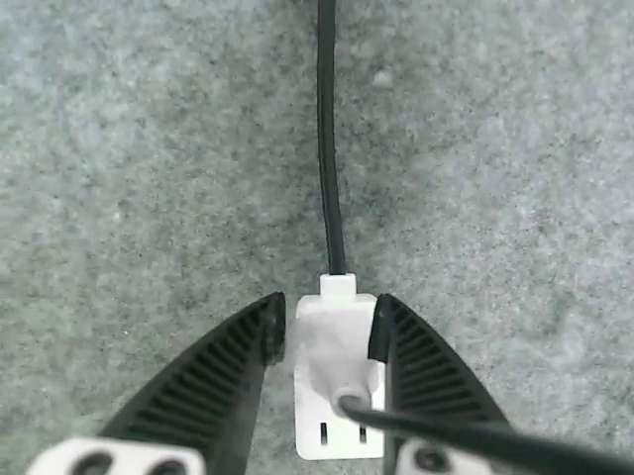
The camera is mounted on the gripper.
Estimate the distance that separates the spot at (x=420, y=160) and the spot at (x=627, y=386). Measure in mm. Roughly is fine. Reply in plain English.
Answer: About 117 millimetres apart.
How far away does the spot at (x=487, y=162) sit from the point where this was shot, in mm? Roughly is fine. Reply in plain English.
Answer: Roughly 156 millimetres.
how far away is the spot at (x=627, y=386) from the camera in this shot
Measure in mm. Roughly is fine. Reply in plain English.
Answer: About 169 millimetres from the camera.
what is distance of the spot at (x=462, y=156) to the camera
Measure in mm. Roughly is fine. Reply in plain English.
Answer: 155 millimetres.
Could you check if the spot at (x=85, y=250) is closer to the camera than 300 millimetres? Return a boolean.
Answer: true
